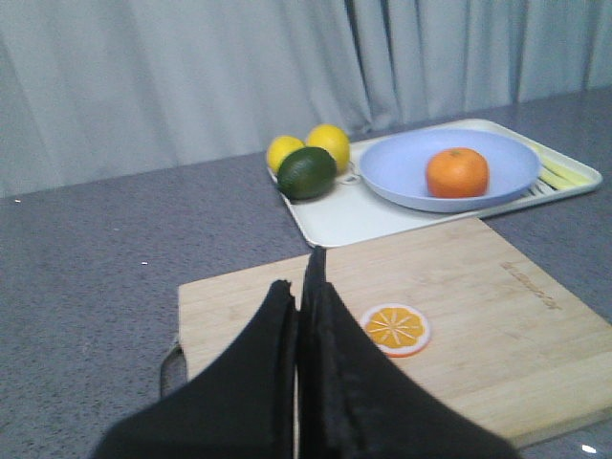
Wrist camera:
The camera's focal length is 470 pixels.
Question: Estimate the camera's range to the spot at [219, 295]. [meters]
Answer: ~0.444 m

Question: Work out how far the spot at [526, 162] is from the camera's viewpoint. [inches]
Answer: ~23.7 in

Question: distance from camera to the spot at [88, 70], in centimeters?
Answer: ~66.5 cm

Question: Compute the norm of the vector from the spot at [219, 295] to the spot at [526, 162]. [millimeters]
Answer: ~419 mm

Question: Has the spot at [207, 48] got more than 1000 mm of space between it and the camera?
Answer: no

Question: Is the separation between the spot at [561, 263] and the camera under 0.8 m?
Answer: yes

